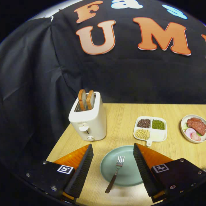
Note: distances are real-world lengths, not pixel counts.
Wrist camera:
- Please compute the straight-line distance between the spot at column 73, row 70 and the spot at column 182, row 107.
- about 0.905 m
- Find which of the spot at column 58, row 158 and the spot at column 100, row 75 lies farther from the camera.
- the spot at column 100, row 75
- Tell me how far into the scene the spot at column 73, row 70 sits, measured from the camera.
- about 0.742 m
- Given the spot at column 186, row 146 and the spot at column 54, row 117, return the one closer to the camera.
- the spot at column 186, row 146
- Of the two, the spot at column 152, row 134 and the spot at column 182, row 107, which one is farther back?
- the spot at column 182, row 107
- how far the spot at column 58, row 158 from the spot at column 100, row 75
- about 0.678 m
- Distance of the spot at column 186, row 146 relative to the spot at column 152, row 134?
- about 0.189 m
